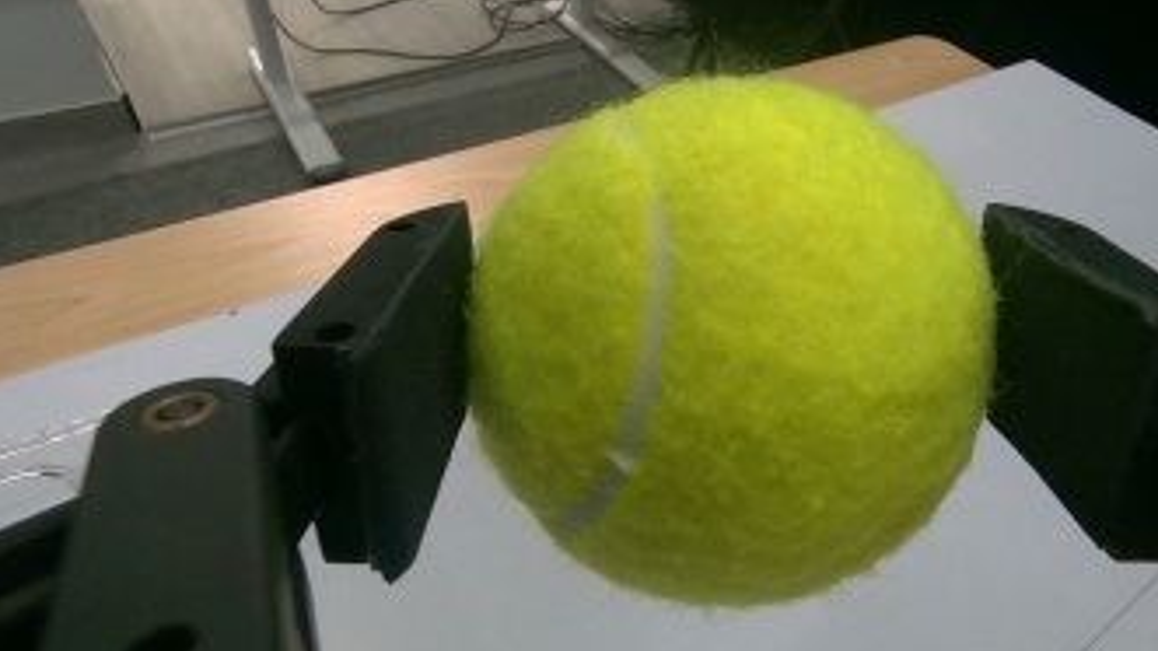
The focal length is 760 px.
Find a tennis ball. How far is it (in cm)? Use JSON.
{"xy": [732, 292], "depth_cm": 8.1}
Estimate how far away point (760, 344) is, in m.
0.080
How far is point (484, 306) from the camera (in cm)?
9.9
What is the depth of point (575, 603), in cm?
25.0
